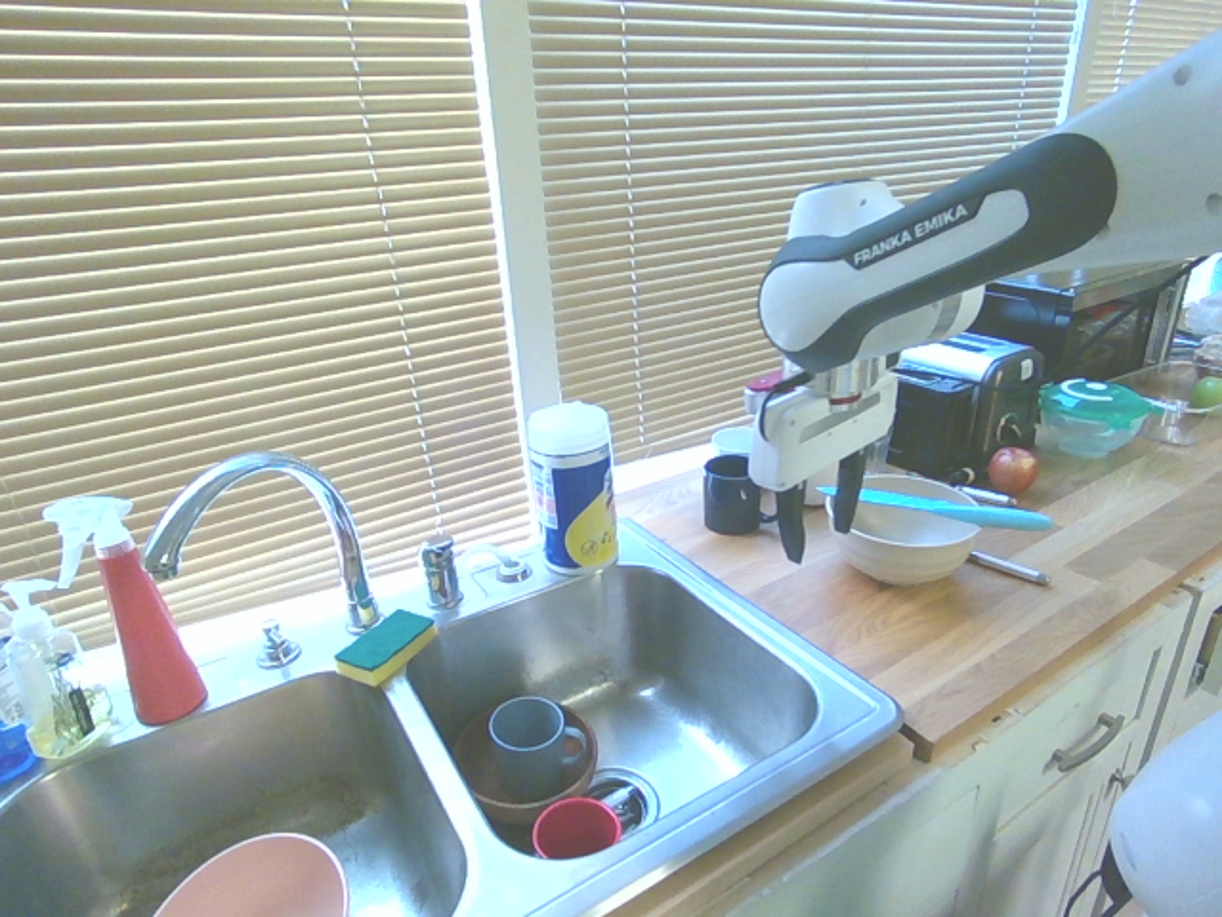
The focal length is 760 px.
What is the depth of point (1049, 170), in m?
0.400
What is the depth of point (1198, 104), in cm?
36.1
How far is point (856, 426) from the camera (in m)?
0.746
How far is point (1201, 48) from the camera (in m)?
0.370
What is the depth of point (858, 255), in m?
0.502
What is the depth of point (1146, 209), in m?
0.387
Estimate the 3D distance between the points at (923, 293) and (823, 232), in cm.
18.7
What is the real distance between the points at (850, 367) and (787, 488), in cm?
12.5
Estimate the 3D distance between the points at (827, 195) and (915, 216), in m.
0.181
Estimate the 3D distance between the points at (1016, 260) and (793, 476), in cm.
30.1
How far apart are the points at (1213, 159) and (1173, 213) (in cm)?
2.9
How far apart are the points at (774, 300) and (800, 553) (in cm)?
28.7
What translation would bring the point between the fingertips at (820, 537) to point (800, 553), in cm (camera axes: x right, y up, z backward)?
-3.0, -1.1, 3.9
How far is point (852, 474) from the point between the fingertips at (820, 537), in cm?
7.3
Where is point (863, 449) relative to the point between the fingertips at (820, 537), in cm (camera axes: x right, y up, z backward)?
4.4, 9.1, 0.5
